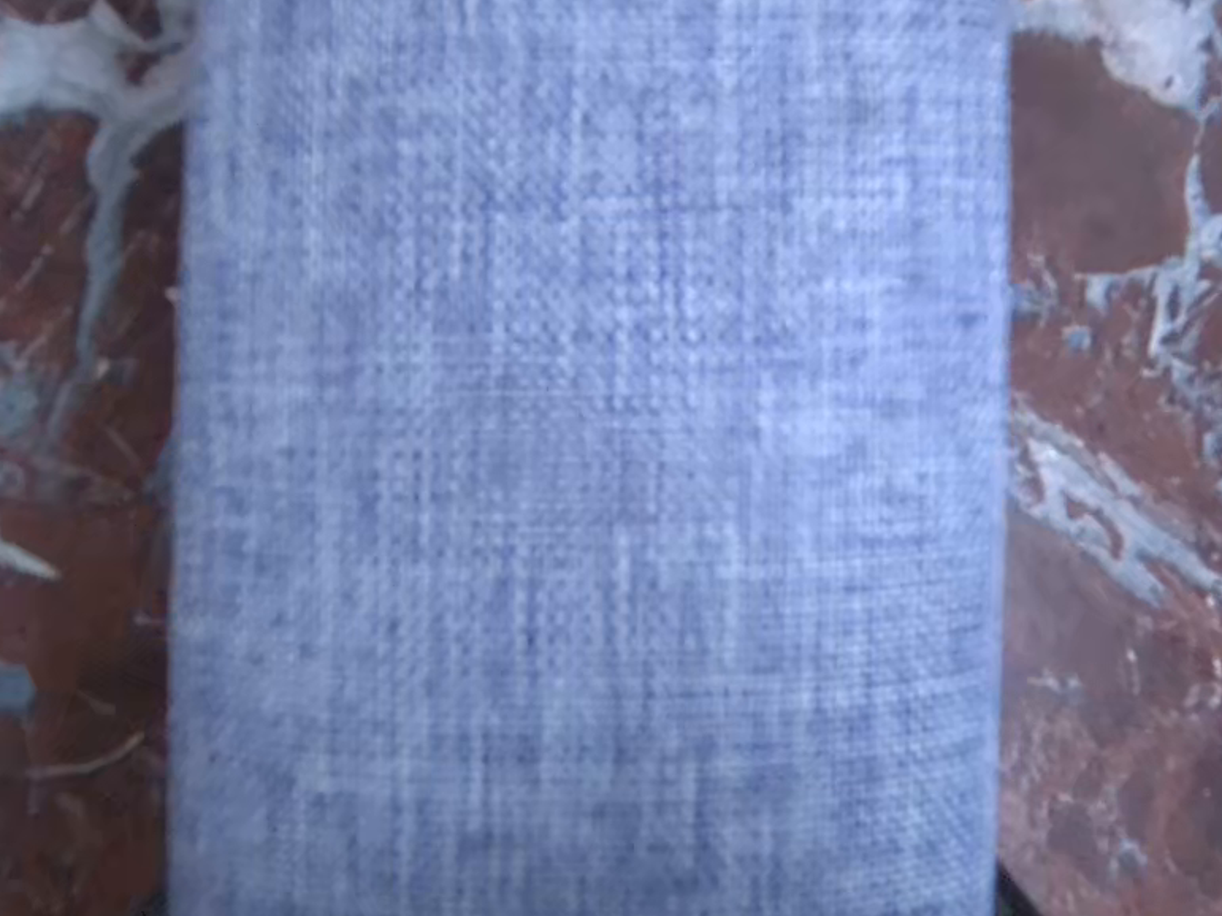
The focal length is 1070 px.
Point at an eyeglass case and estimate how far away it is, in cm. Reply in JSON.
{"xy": [585, 360], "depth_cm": 7.0}
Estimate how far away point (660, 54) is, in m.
0.07
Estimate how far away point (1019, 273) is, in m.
0.13
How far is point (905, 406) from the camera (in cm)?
7.2
